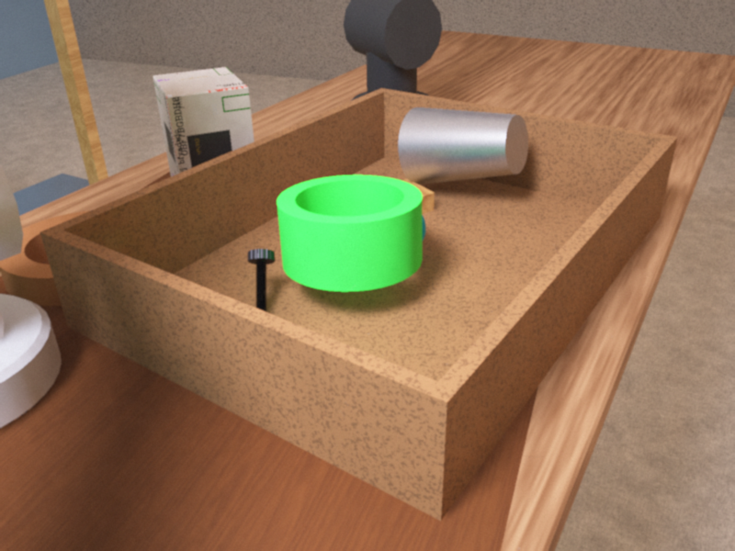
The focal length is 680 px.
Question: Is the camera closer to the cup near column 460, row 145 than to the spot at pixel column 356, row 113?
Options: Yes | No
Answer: Yes

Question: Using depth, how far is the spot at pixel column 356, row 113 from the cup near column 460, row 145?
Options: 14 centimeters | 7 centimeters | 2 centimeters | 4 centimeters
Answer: 14 centimeters

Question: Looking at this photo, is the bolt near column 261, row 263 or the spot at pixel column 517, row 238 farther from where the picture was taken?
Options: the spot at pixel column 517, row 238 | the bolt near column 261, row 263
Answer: the spot at pixel column 517, row 238

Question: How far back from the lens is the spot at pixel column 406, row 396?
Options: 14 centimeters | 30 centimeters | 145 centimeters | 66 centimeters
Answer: 30 centimeters

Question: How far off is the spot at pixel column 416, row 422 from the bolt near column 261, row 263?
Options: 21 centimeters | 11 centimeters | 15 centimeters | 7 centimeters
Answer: 21 centimeters

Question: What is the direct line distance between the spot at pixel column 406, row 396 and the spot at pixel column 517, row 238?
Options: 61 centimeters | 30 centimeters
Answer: 30 centimeters

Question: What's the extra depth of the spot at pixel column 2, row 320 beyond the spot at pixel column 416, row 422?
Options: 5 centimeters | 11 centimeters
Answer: 11 centimeters

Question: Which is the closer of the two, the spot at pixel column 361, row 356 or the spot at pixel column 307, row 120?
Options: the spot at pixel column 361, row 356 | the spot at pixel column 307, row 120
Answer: the spot at pixel column 361, row 356

